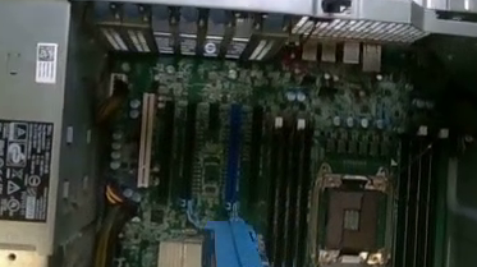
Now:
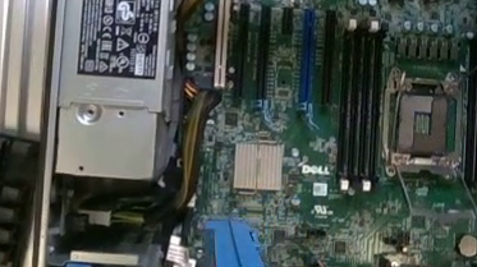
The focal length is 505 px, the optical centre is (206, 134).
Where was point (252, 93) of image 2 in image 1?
[177, 191]
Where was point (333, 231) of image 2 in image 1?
out of view
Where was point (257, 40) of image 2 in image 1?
[184, 135]
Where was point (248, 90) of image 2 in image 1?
[174, 187]
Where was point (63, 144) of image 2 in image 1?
out of view
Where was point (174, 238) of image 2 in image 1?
out of view
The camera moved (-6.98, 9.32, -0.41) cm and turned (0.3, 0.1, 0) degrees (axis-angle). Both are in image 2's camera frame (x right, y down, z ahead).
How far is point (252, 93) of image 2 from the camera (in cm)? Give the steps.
Same point in image 1: (177, 191)
Lens distortion: small
With the camera's turn undone = (177, 191) rotated by (-0.3, -0.1, 0) degrees = (176, 194)
Shift in y = 194 - 93 = 101 px
Pixels from centre = 194 - 134 = 60 px
Depth = (focal length * move down - pixels from centre * move ahead) / shift = (505 * 9.32 - 60 * (-0.41)) / 101 = (4706.6 - (-24.6)) / 101 = 4731.2 / 101 = 46.8 cm
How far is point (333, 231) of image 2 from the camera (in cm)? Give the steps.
Same point in image 1: out of view, so can't triangulate
Depth ~ 47.2 cm
